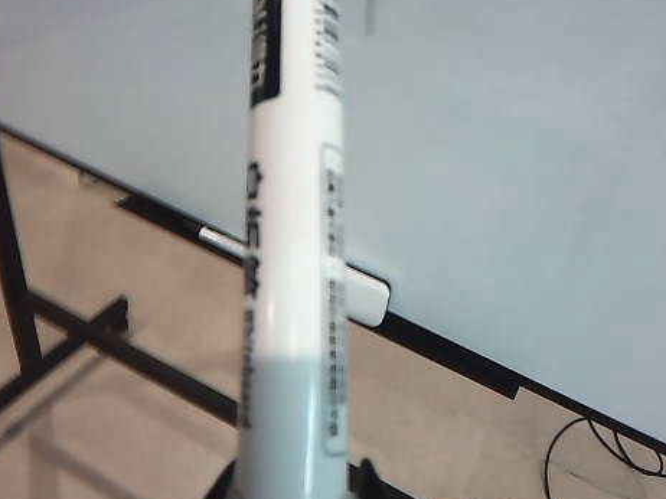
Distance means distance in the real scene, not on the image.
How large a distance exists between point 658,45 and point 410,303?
15.76 inches

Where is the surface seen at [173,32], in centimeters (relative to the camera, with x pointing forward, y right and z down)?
(76.8, -18.6, -25.4)

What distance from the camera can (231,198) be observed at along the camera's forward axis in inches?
33.91

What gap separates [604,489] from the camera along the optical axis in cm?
143.9

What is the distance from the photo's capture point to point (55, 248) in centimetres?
188.9

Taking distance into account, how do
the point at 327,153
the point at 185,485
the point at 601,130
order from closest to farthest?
the point at 327,153 < the point at 601,130 < the point at 185,485

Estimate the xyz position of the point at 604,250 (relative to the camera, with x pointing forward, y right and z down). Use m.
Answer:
(0.624, 0.263, 0.001)

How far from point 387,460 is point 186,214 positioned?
80.1 centimetres

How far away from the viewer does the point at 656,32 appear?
50.4 cm

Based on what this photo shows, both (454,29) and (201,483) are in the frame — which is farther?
(201,483)

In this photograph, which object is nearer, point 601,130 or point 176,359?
point 601,130

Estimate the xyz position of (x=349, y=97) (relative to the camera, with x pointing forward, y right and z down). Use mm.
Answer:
(684, 17, -161)

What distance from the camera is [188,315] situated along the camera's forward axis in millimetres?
1739

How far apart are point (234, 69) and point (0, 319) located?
3.852 feet

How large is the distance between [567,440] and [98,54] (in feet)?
4.226

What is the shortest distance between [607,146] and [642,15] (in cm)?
11.6

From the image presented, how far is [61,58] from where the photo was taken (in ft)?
2.938

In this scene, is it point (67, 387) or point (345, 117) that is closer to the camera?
point (345, 117)

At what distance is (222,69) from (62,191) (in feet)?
5.005

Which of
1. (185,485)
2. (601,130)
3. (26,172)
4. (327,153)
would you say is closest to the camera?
(327,153)

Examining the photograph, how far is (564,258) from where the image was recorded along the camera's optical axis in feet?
2.140

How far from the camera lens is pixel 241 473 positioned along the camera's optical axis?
0.090 m

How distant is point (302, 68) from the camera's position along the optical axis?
0.106m
